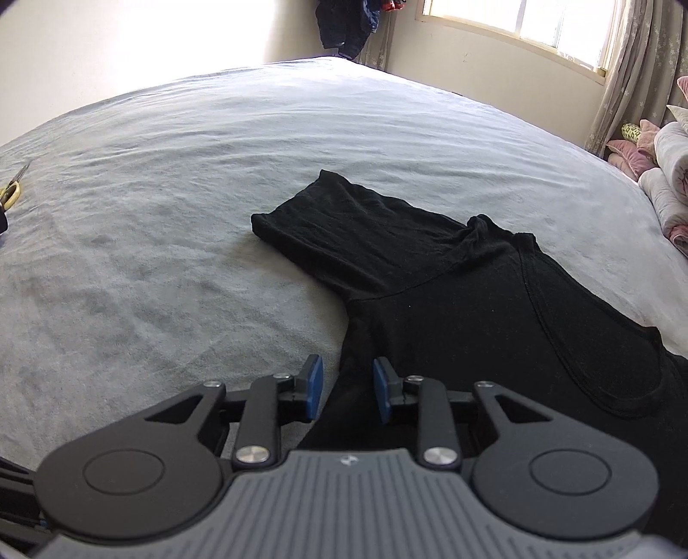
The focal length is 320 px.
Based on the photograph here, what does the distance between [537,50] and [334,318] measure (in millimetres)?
2384

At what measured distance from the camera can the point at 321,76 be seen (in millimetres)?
900

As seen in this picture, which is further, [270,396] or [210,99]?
[210,99]

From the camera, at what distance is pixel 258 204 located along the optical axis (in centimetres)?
27.1

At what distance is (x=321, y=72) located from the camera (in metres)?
0.97

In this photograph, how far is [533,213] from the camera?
0.35 meters

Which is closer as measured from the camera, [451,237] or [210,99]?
[451,237]

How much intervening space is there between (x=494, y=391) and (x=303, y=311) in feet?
0.42

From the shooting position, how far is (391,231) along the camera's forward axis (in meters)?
0.25

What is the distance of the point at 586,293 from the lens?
240 mm

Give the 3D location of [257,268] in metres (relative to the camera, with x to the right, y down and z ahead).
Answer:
(-0.060, -0.011, 0.210)

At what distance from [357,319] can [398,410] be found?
0.10m

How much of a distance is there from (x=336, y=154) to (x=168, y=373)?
316mm

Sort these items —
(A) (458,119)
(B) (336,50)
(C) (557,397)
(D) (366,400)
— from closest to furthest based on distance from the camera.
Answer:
(D) (366,400) → (C) (557,397) → (A) (458,119) → (B) (336,50)

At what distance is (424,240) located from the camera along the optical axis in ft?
0.83

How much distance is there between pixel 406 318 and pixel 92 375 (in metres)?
0.19

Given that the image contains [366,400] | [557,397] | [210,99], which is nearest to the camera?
[366,400]

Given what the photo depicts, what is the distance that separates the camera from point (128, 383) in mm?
134

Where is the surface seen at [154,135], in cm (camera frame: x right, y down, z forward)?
(-29.6, -23.0, 38.6)

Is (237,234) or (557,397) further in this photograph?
(237,234)

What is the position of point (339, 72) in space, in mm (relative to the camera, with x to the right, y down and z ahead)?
(-28, -782, 994)

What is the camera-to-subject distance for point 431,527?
3.7cm

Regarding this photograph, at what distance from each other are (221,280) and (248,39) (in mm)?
1912
